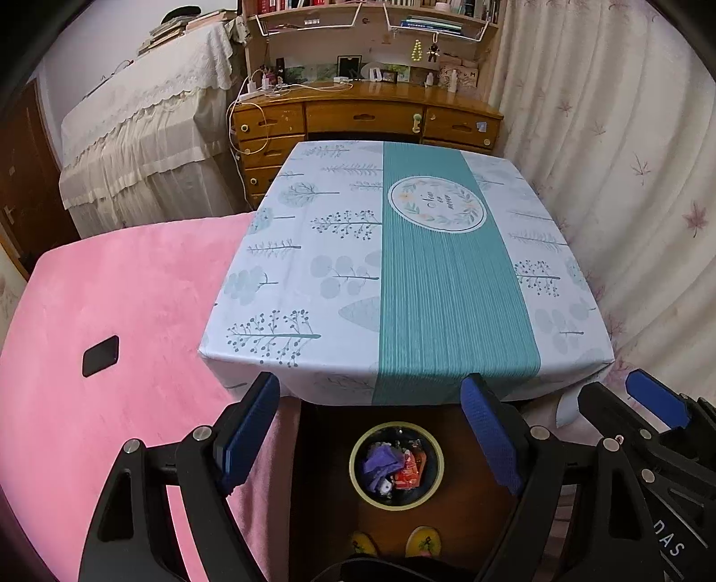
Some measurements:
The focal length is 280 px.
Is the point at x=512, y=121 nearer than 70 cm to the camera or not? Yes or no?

No

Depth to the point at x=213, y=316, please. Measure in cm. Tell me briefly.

That's 38.1 cm.

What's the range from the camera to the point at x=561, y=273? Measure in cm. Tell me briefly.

The point at x=561, y=273 sits about 44.3 cm away.

